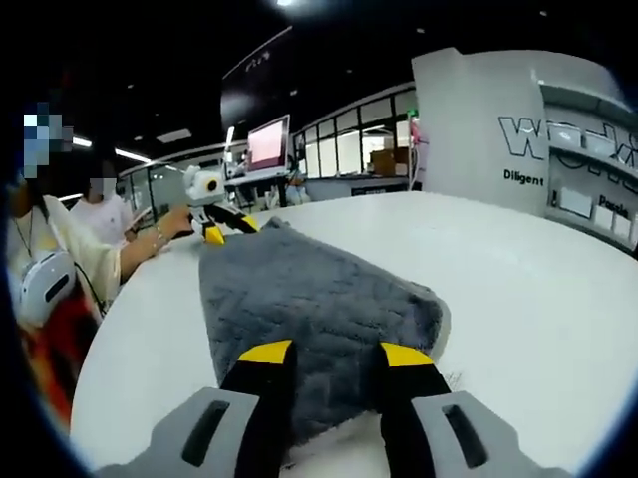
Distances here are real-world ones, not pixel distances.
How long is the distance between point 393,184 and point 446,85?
1.582 metres

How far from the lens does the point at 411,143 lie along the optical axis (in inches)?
89.13

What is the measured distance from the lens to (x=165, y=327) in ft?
0.532

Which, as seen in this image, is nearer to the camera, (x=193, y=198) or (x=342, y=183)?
(x=193, y=198)

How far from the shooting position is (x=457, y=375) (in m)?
0.106

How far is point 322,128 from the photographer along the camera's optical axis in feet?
16.199

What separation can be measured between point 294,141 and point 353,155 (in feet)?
7.933

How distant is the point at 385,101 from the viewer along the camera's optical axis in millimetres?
3182

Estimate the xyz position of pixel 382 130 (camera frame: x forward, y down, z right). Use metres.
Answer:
(3.549, -2.291, 0.985)

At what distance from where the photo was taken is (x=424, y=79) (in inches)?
73.93

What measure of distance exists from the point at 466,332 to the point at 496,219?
52.5cm

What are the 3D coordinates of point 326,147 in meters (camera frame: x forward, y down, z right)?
(5.087, -2.655, -0.128)

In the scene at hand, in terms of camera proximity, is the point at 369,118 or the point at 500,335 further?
the point at 369,118

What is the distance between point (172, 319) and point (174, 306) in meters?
0.029

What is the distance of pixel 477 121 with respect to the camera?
1.670m

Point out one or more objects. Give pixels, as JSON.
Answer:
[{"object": "towel", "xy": [299, 300]}]

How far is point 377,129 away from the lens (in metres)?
3.638

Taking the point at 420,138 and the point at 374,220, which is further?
the point at 420,138
